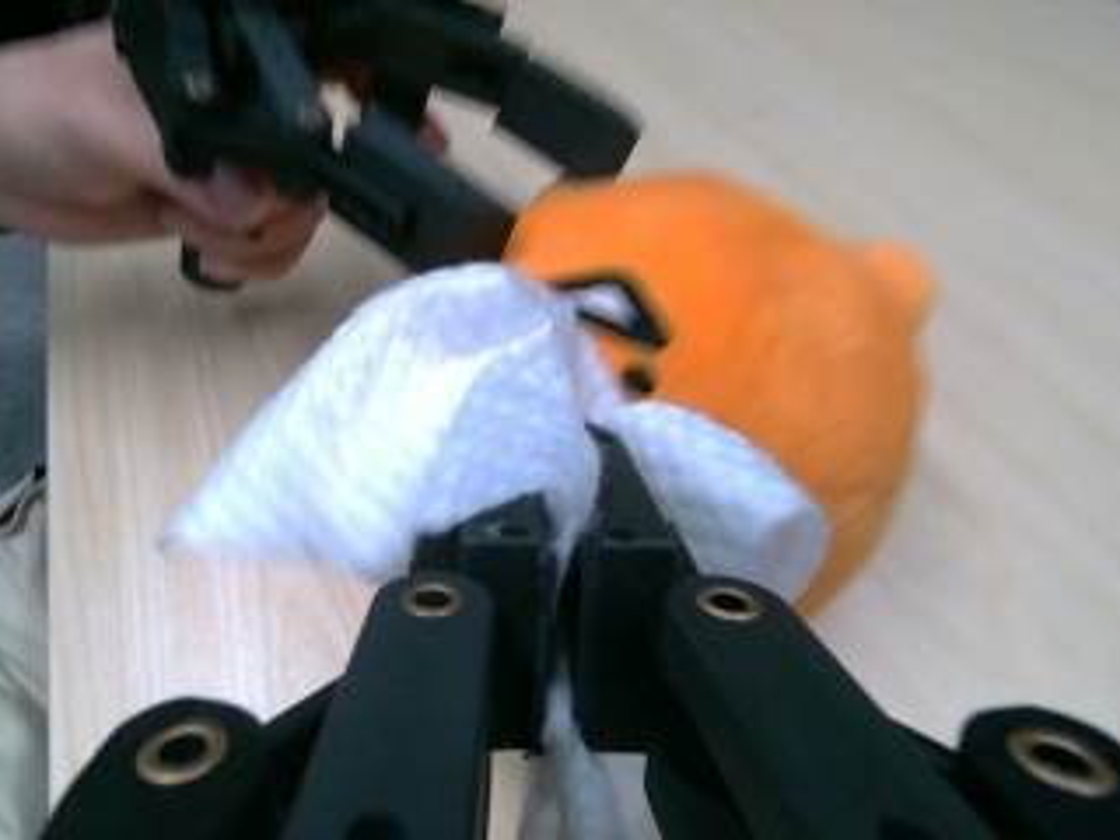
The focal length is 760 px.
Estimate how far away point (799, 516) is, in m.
0.104
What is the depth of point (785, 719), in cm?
5.4
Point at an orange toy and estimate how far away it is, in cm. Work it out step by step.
Position in the image: (754, 320)
Endpoints: (642, 180), (898, 481)
Size in the image = √((898 − 642)² + (481 − 180)²) = 395 px
Real size ≈ 8.1 cm
Distance = focal length × real size ÷ size in the image = 760 × 8.1 ÷ 395 = 15.6 cm
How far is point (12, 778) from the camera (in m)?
0.291
